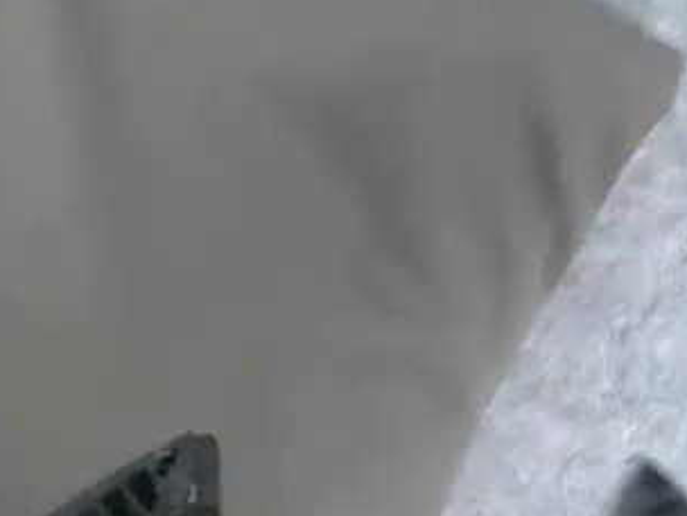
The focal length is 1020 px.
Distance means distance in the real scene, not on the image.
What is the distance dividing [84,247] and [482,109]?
80 millimetres

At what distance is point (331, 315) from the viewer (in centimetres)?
19.3

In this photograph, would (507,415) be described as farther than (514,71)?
Yes

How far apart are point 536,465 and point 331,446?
0.089 metres

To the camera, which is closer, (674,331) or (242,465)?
(242,465)

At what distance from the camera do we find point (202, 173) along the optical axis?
0.603 feet

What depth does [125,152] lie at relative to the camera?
0.588 ft

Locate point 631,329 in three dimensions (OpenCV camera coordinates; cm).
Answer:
(7.5, 1.9, 27.0)

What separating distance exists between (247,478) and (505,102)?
87 millimetres

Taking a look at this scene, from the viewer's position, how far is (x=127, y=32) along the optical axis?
180mm

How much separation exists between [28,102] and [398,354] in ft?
0.272

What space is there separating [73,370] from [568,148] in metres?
0.105

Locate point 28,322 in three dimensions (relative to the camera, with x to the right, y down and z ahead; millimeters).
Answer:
(-54, 11, 173)

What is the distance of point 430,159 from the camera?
19.6 centimetres

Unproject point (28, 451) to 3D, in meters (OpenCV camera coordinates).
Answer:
(-0.054, 0.033, 0.172)

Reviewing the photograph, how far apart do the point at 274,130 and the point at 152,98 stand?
23 mm

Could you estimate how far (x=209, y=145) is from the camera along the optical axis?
18.4cm

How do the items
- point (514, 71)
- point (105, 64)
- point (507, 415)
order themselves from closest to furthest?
point (105, 64) → point (514, 71) → point (507, 415)

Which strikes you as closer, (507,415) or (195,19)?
(195,19)

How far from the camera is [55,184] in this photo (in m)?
0.175

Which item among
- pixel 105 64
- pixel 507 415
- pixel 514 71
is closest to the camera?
pixel 105 64

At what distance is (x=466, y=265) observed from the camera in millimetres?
202

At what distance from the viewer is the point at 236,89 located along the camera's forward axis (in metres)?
0.186
